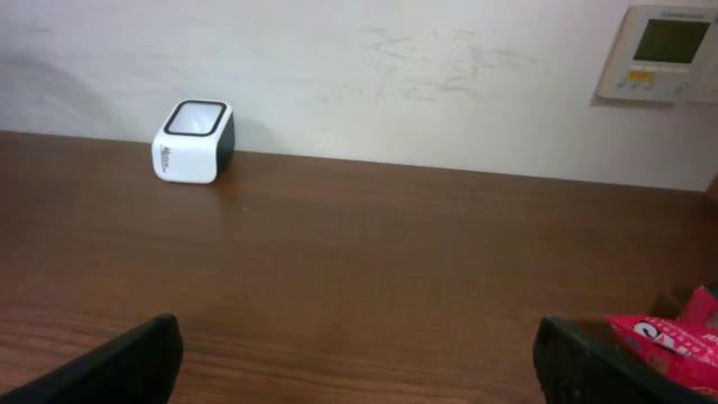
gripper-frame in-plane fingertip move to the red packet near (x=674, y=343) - right 233 mm and down 135 mm
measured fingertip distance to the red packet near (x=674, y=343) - 298 mm
